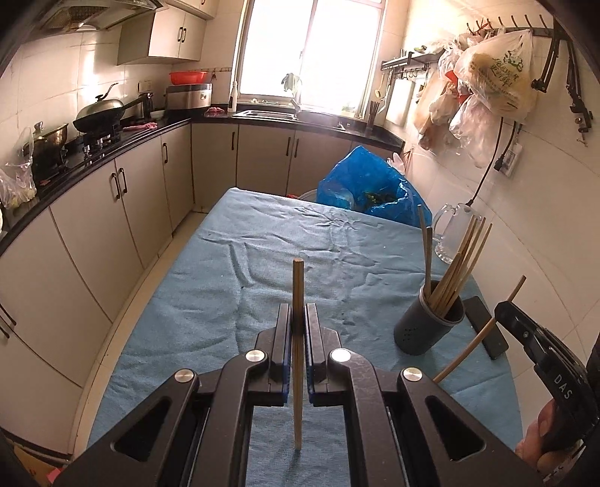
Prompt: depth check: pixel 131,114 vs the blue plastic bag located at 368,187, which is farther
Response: Ranking pixel 131,114 and the blue plastic bag located at 368,187 by depth, the farther comes out as pixel 131,114.

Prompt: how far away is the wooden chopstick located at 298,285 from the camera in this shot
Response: The distance from the camera to the wooden chopstick located at 298,285 comes out to 5.0 in.

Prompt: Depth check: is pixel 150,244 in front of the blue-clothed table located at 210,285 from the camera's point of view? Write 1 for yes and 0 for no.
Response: 0

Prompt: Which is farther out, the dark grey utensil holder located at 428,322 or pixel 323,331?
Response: Seen from the camera, of the dark grey utensil holder located at 428,322 and pixel 323,331 the further one is the dark grey utensil holder located at 428,322.

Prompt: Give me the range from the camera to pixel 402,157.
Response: The z-distance from the camera to pixel 402,157 is 50.7 in.

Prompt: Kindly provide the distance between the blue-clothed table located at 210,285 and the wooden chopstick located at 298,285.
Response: The estimated distance from the wooden chopstick located at 298,285 to the blue-clothed table located at 210,285 is 10.8 in.

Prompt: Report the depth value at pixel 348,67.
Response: Pixel 348,67 appears at a camera distance of 57.8 in.

